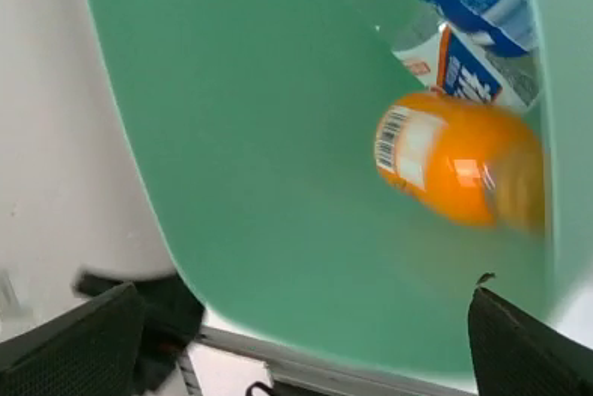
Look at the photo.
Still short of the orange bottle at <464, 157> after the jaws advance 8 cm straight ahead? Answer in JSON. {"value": true}
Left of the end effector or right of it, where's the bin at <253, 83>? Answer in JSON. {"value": "left"}
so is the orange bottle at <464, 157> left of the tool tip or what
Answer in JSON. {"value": false}
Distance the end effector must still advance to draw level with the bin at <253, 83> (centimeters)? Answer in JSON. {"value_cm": 18.5}
